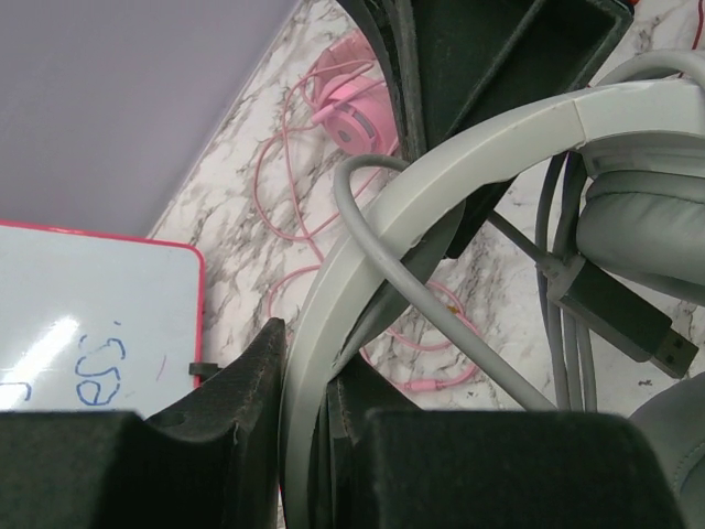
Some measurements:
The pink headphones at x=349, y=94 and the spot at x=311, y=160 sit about 0.14 m from each other.
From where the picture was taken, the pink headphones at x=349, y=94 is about 0.49 m away.
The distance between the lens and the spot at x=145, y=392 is 0.49 m.
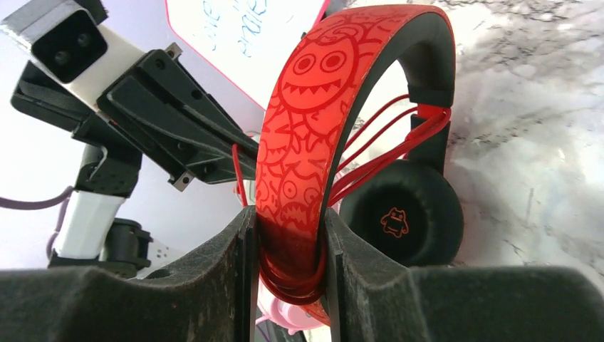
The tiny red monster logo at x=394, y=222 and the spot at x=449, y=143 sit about 0.08 m from each other.
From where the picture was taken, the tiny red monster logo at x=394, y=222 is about 0.21 m away.
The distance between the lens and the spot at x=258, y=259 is 0.13 m.
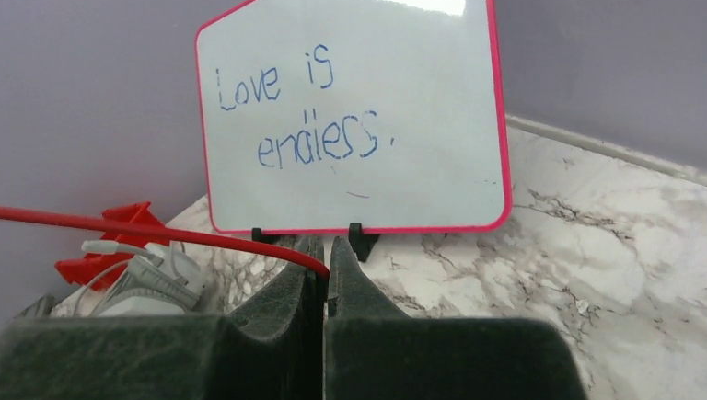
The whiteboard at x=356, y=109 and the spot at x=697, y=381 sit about 0.33 m from each other.
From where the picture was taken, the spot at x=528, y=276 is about 0.33 m away.
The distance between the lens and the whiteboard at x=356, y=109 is 0.42 m.
